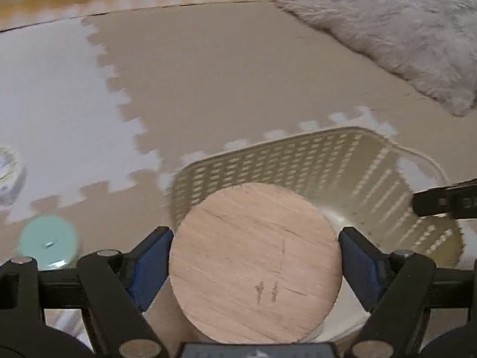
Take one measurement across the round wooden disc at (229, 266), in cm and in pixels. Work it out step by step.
Actual size ~ 6.1 cm
Endpoints: (169, 274), (340, 254)
Apparent size = sqrt((340 - 169)**2 + (274 - 254)**2) = 172 px
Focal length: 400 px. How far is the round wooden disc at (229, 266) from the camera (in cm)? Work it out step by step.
Distance from the camera = focal length * actual size / apparent size = 400 * 6.1 / 172 = 14.2 cm
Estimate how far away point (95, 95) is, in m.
0.396
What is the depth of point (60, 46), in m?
0.437
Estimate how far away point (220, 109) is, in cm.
42.6
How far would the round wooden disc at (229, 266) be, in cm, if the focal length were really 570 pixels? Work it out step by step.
Distance from the camera = focal length * actual size / apparent size = 570 * 6.1 / 172 = 20.2 cm
